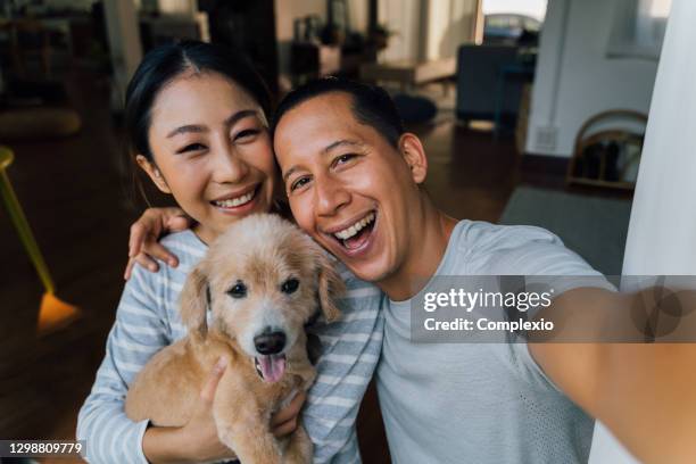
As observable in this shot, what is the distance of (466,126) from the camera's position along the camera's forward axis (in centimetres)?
628

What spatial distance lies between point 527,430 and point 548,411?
47 millimetres

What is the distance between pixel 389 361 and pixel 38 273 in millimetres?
2779

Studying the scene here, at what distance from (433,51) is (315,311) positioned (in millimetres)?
12679

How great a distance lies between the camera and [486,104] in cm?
611

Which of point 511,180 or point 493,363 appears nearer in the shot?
point 493,363

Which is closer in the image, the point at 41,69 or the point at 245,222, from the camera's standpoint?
the point at 245,222

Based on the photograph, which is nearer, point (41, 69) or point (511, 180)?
point (511, 180)

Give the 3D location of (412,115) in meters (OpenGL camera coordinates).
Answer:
(0.84, 1.52, -6.48)

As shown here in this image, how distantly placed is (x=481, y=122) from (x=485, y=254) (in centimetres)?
616

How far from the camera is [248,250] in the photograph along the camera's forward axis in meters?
0.82

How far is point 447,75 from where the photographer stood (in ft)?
30.8

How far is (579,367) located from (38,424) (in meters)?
2.01

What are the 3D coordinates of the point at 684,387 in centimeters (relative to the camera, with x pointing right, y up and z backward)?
(25, -11, -36)

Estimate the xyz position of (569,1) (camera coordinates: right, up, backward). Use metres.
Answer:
(1.85, 1.93, -4.15)

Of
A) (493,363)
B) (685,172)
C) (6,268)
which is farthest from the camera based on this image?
(6,268)

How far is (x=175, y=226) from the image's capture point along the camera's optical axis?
3.43 feet

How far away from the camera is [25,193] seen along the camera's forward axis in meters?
4.16

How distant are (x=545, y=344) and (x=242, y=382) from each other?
1.61ft

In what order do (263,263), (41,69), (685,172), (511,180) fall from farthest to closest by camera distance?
(41,69) → (511,180) → (263,263) → (685,172)

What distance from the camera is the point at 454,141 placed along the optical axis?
223 inches

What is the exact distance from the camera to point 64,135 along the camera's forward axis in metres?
5.91

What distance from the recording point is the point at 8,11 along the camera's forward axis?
9047 millimetres
